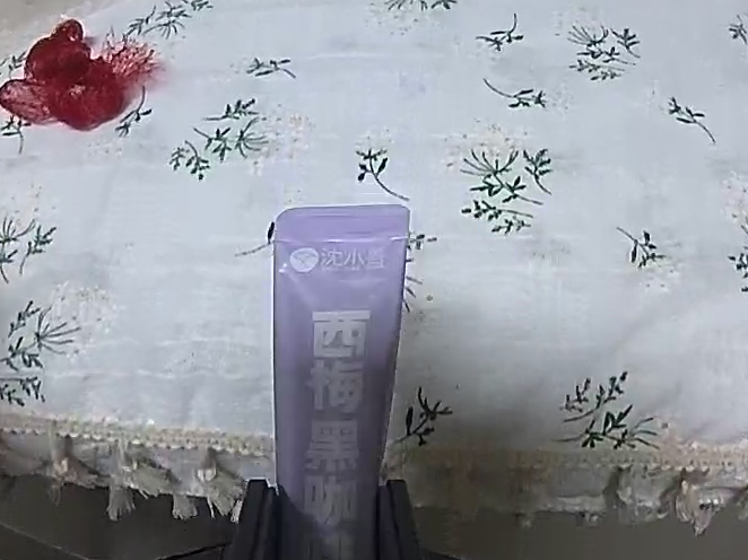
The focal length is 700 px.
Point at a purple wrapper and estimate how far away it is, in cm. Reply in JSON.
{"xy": [337, 263], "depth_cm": 13.5}
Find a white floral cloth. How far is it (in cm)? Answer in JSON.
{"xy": [707, 263], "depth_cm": 23.5}
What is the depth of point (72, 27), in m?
0.312
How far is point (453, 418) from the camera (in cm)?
22.2
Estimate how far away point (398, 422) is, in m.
0.225
